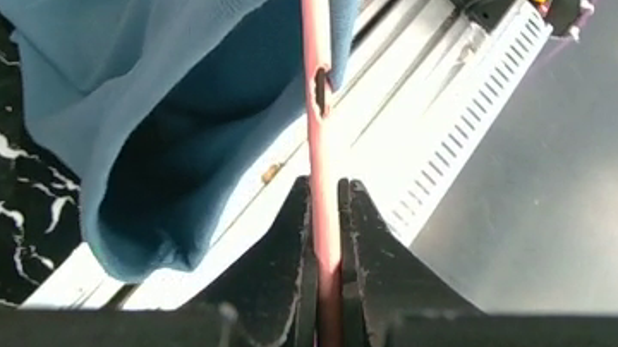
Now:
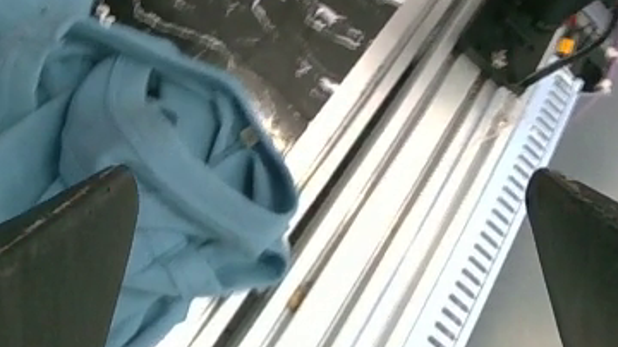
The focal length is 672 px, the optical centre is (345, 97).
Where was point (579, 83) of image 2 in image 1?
[549, 28]
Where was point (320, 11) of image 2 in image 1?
out of view
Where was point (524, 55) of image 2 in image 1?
out of view
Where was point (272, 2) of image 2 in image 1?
out of view
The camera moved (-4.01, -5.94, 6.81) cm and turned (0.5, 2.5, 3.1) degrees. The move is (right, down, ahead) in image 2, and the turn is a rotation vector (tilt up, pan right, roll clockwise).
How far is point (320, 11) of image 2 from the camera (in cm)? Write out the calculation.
In image 1: out of view, so can't triangulate
Depth by eye ≈ 48.7 cm
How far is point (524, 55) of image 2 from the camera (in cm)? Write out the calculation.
In image 1: out of view, so can't triangulate
Depth by eye ≈ 55.5 cm
